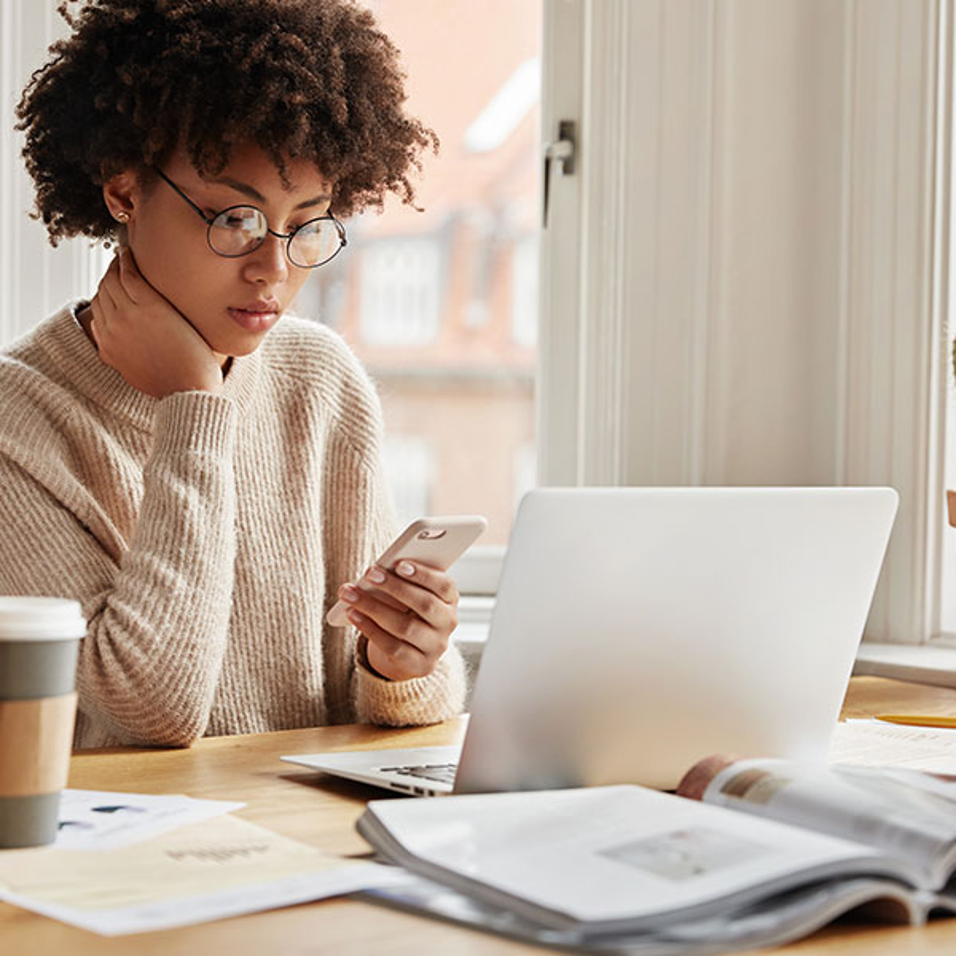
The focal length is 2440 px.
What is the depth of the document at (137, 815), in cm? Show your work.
Edge pixels: (62, 796), (243, 806)
True span ~ 11.7 cm
Span in the image = sqrt((243 - 62)**2 + (806 - 796)**2) = 181 px
Distance = focal length * true span / span in the image = 2440 * 11.7 / 181 = 157.7 cm
